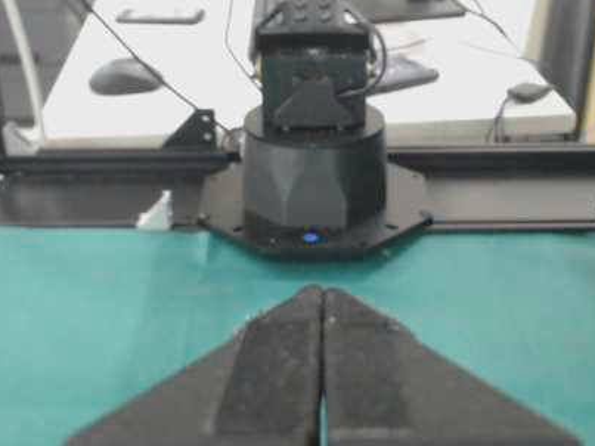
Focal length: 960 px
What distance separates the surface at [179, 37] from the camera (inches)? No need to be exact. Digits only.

53

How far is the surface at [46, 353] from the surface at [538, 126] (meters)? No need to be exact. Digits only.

0.64

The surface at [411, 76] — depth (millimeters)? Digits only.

1167

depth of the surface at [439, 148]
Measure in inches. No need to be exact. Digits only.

37

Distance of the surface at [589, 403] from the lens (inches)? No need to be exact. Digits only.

24

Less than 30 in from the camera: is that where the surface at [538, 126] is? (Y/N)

N

